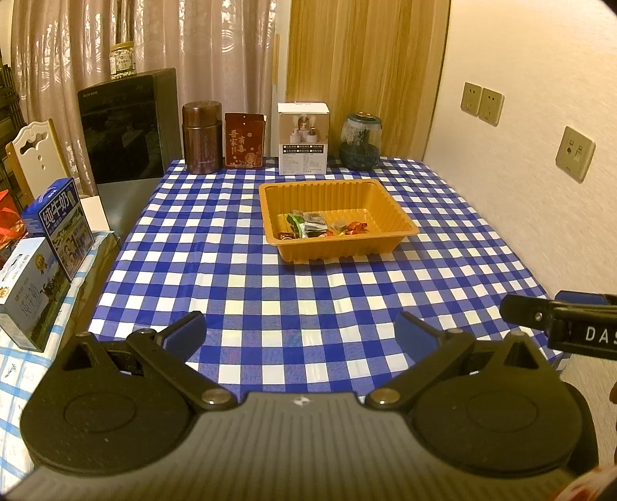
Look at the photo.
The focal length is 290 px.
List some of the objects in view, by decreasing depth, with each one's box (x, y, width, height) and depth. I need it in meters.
1. black appliance: [78, 68, 104, 171], 0.799 m
2. glass jar: [339, 112, 43, 59], 0.783 m
3. red paper bag: [225, 113, 41, 55], 0.732 m
4. white product box: [278, 103, 52, 72], 0.710 m
5. clear jar: [110, 41, 27, 39], 0.705 m
6. brown metal canister: [182, 101, 42, 73], 0.684 m
7. blue milk carton box: [22, 178, 72, 103], 0.667 m
8. orange plastic tray: [259, 179, 160, 83], 0.655 m

